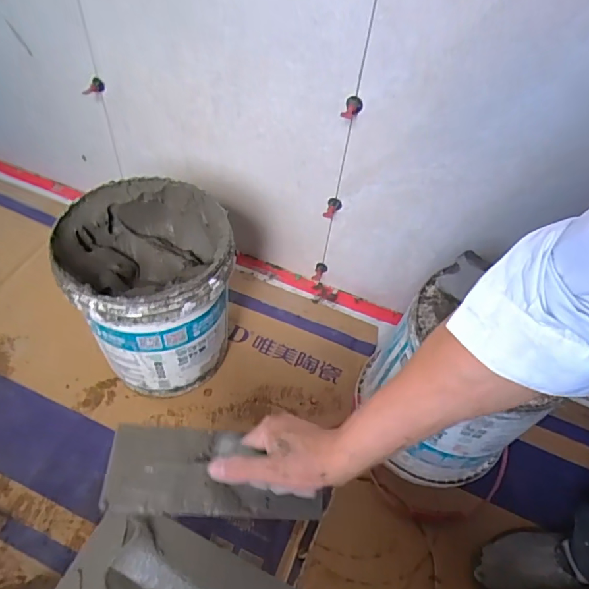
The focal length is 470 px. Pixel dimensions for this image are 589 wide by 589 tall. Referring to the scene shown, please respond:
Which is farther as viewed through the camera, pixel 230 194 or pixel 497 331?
pixel 230 194

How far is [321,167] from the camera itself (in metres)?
1.019

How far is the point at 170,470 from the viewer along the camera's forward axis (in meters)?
0.560

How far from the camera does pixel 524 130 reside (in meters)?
0.782

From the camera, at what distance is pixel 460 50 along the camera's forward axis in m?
0.726

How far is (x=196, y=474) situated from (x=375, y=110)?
0.675 meters

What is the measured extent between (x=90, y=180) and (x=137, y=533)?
3.669 feet

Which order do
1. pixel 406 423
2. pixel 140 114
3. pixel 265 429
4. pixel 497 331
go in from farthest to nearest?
pixel 140 114
pixel 265 429
pixel 406 423
pixel 497 331

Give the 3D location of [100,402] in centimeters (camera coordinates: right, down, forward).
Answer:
(-41.9, 23.3, 101.3)

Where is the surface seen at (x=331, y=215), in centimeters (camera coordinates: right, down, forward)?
(8.3, -18.0, 106.4)

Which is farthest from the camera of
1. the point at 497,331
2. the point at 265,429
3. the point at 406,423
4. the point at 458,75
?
the point at 458,75

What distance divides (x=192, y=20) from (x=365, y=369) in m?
0.774

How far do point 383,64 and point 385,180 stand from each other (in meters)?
0.225

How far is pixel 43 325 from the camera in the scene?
3.717 ft

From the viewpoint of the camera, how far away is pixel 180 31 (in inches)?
34.64

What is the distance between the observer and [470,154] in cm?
83.6

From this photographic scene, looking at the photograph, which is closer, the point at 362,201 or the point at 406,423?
the point at 406,423

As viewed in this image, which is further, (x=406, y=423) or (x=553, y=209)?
(x=553, y=209)

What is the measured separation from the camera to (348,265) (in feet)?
3.871

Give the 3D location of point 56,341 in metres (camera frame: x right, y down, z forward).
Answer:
(-0.564, 0.112, 1.113)

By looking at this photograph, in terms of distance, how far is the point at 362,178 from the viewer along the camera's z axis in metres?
0.966

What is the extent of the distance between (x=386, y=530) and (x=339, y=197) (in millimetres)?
682

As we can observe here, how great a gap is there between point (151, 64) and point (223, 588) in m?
0.964
